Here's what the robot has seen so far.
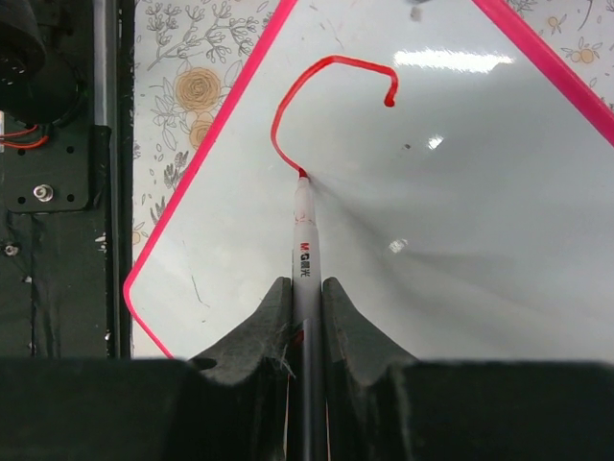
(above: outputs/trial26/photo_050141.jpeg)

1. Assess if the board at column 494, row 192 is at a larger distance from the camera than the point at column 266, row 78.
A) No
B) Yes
A
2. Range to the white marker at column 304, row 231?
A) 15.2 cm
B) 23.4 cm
A
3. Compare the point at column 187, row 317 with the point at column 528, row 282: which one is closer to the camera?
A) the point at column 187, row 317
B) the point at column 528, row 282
B
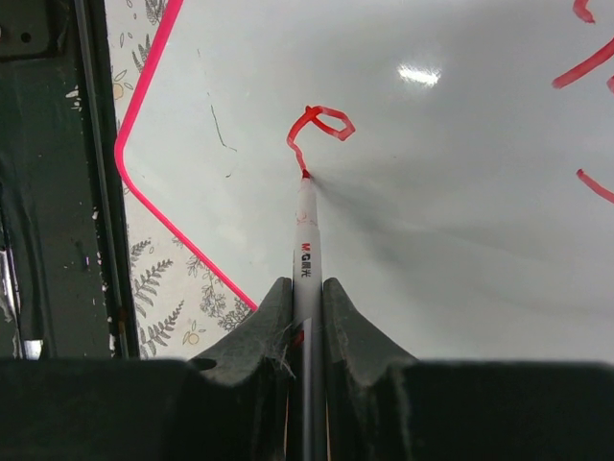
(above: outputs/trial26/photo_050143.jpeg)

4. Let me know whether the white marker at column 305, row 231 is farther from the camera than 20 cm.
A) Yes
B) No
B
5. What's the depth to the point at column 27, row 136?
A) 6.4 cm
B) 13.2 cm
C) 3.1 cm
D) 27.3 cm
D
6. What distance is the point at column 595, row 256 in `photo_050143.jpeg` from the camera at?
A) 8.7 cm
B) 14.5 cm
B
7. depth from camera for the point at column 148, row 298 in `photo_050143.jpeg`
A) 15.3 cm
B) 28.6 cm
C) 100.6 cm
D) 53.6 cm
B
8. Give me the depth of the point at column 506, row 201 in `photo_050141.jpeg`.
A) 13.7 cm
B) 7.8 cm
A
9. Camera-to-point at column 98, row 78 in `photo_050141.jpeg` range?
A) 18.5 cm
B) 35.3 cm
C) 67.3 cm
B
